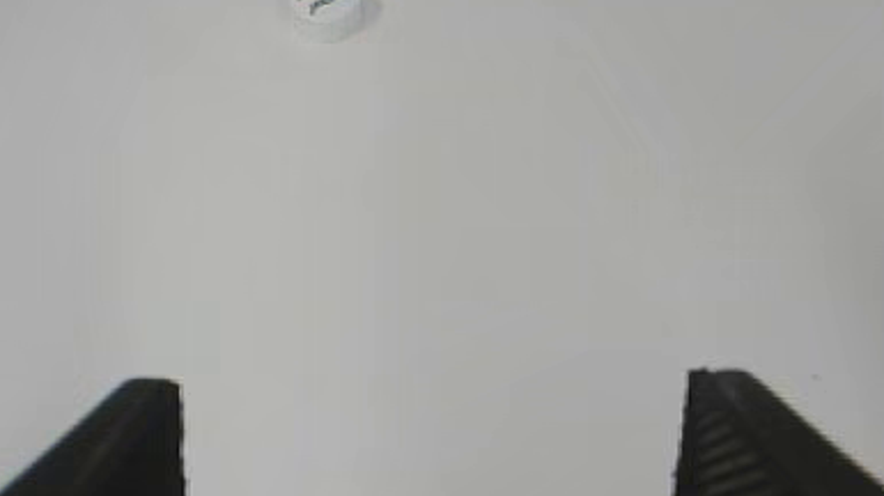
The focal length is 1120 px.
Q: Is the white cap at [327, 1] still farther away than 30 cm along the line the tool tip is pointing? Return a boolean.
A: true
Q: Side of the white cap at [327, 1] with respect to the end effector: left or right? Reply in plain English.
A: Should be left.
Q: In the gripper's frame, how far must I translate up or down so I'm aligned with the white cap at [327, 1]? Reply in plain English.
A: It's 5.3 cm down.
